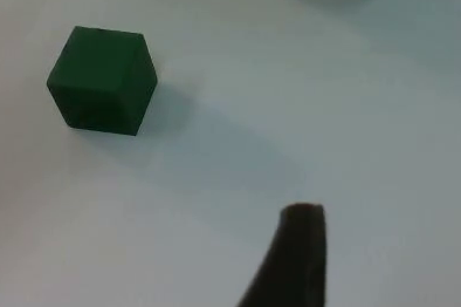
Q: need width of the green cube at (102, 81)
[centimeters] A rough figure will do. Answer in a sentence.
A: The estimated width of the green cube at (102, 81) is 7 cm.
Q: What is the depth value of the green cube at (102, 81)? [centimeters] A rough figure will do. Answer in a sentence.
A: Relative to the camera, the green cube at (102, 81) sits at a depth of 45 cm.
